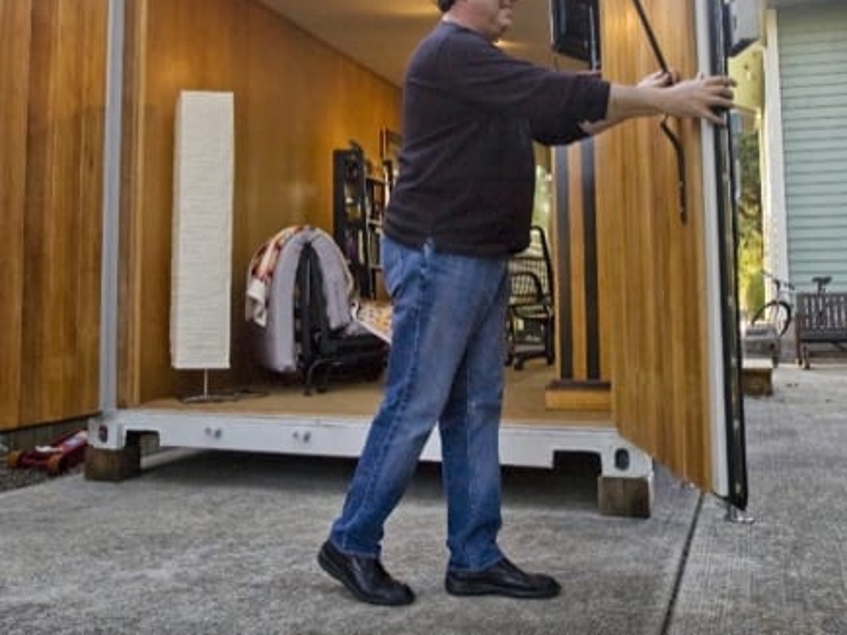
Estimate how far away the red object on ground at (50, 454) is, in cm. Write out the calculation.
Edge pixels: (8, 465), (88, 440)
True size ≈ 36.6 cm
Size in the image = √((88 - 8)² + (465 - 440)²) = 84 px
Focal length ≈ 940 px
Depth = focal length · true size / size in the image = 940 · 36.6 / 84 = 409.6 cm
